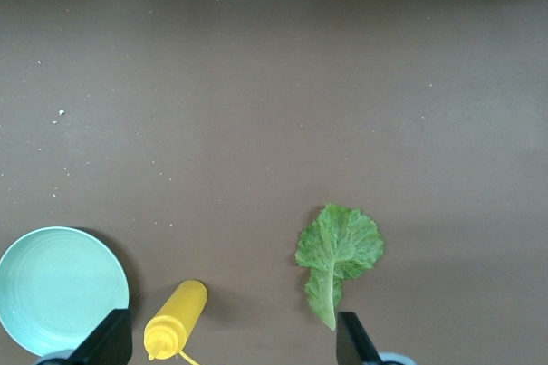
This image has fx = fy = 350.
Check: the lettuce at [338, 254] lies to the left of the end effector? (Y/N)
N
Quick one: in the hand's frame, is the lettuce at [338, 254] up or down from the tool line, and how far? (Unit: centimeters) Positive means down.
6.6
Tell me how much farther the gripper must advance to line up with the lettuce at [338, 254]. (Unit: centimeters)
32.3
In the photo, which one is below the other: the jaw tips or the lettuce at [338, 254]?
the jaw tips
